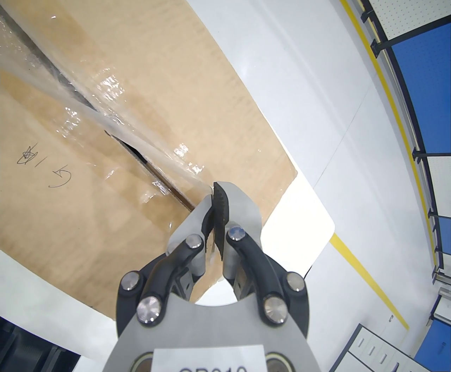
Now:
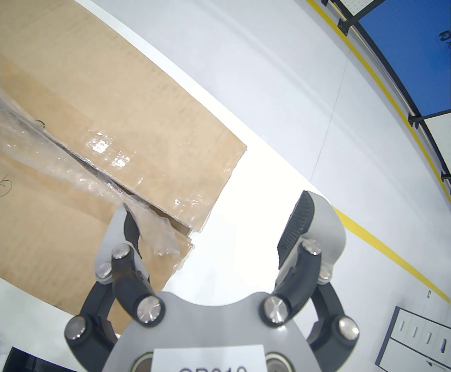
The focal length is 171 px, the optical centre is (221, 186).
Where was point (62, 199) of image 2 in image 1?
[122, 202]
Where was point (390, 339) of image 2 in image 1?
[347, 353]
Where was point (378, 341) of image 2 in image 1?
[336, 352]
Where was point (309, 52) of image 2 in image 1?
[338, 66]
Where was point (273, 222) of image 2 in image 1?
[280, 235]
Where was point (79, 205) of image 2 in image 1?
[138, 210]
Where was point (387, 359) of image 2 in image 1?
[341, 370]
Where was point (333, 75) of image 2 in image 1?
[355, 94]
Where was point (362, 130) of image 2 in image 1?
[368, 154]
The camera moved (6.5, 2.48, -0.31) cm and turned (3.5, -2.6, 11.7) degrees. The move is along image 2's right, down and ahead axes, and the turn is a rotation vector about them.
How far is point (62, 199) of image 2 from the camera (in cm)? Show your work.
In image 1: (122, 202)
Lens distortion: too large to triangulate
Estimated depth ≈ 13.6 cm
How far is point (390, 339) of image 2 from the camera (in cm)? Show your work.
In image 1: (347, 353)
Lens distortion: too large to triangulate
Estimated depth ≈ 159.7 cm
